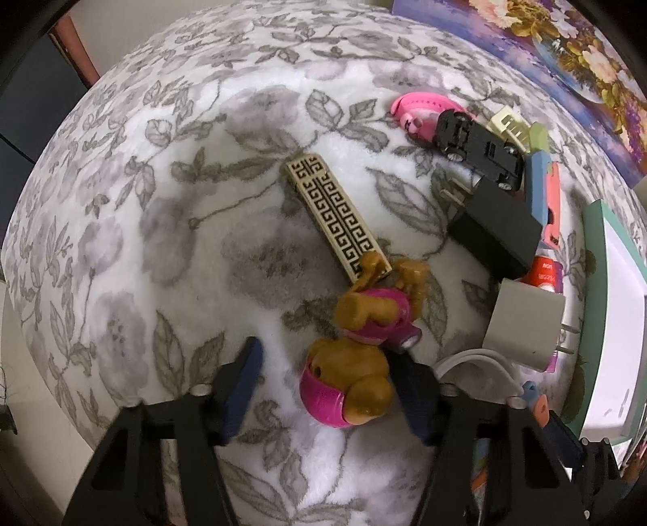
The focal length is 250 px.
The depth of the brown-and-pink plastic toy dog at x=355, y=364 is 8.9 centimetres.
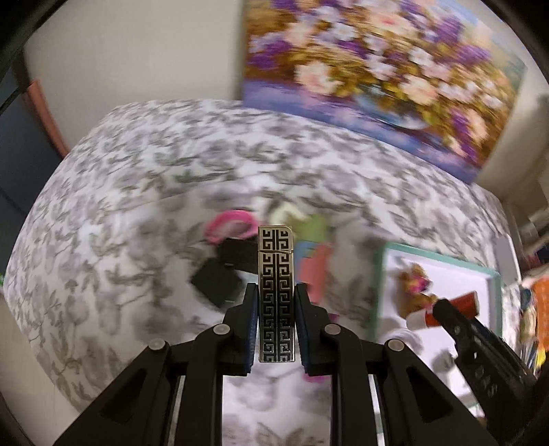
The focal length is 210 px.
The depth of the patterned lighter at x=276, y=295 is 11.6 centimetres.
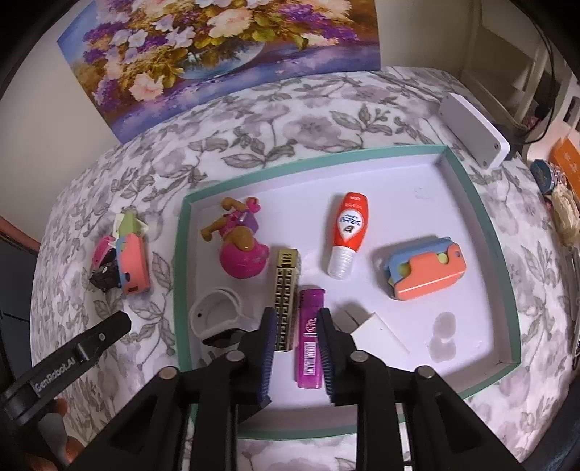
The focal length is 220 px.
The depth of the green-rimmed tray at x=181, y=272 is 19.2 centimetres.
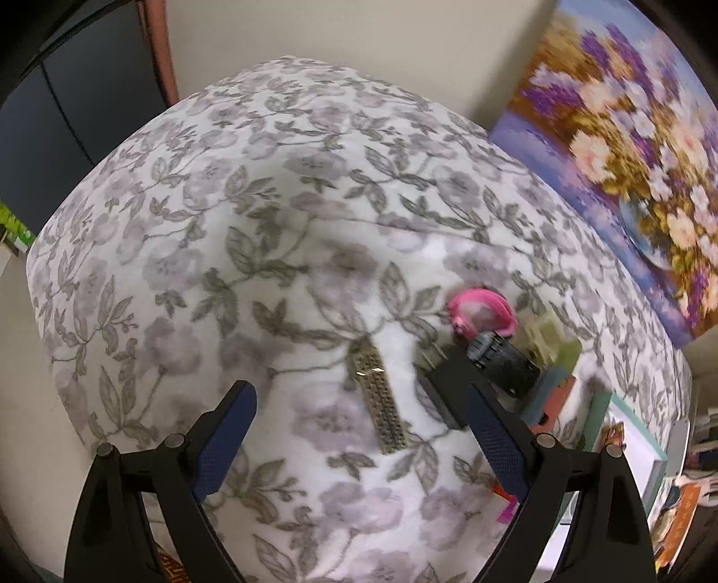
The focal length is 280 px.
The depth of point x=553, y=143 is 28.3 centimetres.
